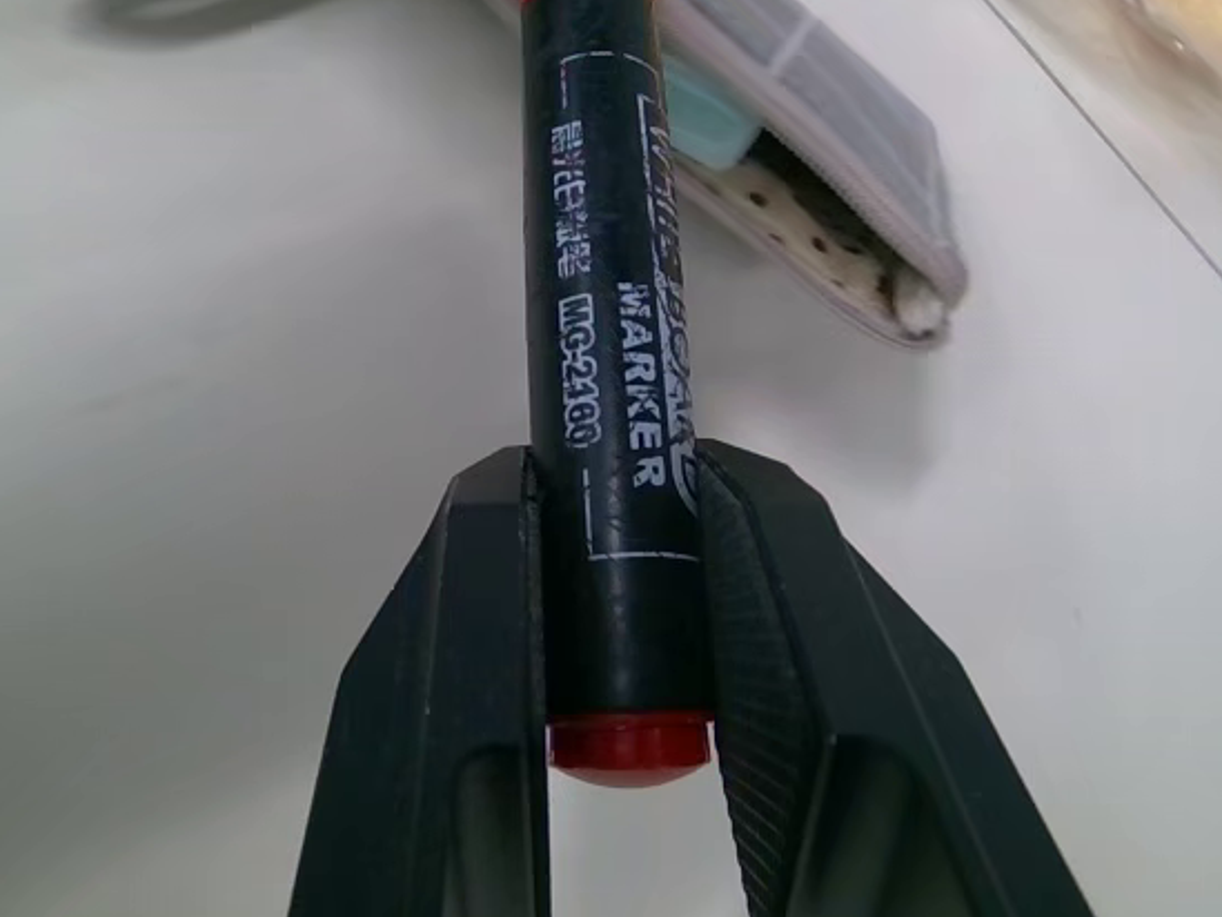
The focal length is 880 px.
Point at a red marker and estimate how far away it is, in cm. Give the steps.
Position in the image: (604, 323)
Endpoints: (529, 334), (687, 325)
Size in pixels = sqrt((687 - 529)^2 + (334 - 325)^2) = 158 px
Physical size ≈ 1.7 cm
Distance = focal length * physical size / size in pixels = 880 * 1.7 / 158 = 9.5 cm
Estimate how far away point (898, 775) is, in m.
0.06
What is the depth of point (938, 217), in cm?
17.8
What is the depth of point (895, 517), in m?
0.19
